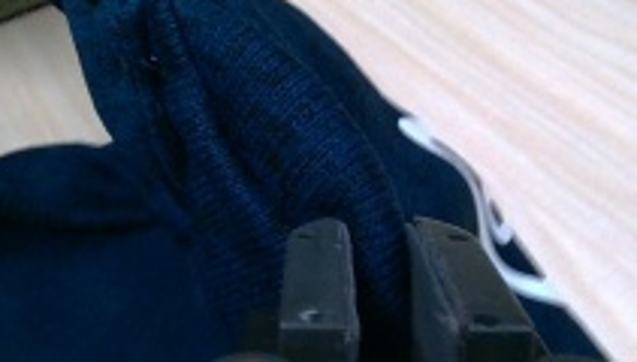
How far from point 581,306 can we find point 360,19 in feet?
0.593

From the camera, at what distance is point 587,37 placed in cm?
31.5

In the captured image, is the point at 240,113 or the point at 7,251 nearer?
the point at 240,113

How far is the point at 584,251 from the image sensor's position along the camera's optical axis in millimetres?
233

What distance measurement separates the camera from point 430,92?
294 mm

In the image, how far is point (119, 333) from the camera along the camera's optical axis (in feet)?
0.692

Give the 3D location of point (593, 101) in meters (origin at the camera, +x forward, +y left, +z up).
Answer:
(0.285, -0.118, 0.034)

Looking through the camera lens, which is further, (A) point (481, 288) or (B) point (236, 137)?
(B) point (236, 137)

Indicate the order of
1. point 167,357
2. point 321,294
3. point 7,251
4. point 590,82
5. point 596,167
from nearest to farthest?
point 321,294
point 167,357
point 7,251
point 596,167
point 590,82

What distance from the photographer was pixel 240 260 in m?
0.103

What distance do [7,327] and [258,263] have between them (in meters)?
0.150

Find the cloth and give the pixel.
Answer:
(170, 209)

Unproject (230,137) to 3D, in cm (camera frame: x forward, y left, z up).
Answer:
(10.6, 1.4, 0.7)

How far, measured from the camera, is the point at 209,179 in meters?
0.104

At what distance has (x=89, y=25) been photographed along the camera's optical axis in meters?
0.126

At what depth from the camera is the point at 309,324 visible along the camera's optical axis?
71 mm

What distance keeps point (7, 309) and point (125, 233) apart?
1.84 inches

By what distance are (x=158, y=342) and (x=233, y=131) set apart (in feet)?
0.410
